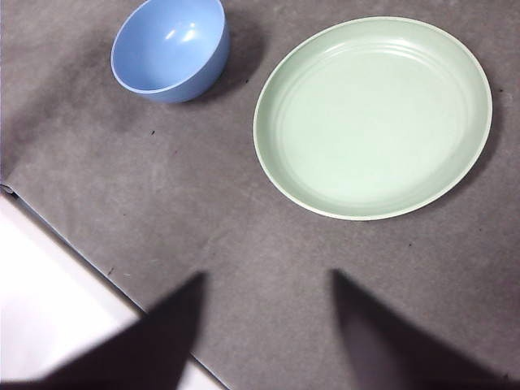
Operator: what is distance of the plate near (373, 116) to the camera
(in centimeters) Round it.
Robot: About 34 cm.
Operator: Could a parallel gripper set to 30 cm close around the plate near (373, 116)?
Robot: Yes.
